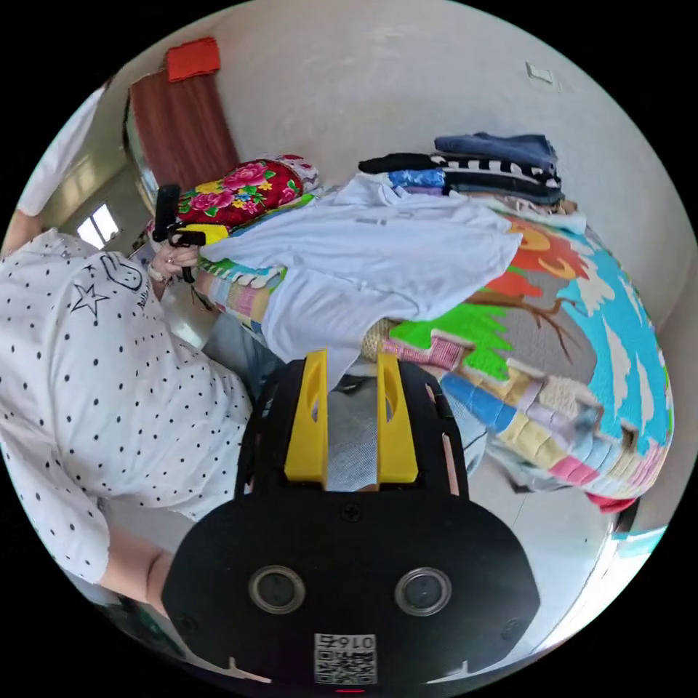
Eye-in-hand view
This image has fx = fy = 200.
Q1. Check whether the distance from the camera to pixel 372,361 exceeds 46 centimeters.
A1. No

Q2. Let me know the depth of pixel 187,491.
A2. Approx. 20 centimeters

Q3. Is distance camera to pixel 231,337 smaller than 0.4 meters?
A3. No

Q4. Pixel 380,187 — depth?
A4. Approx. 46 centimeters

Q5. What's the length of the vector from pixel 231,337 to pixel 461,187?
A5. Approx. 90 centimeters

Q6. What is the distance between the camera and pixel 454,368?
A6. Approx. 20 centimeters

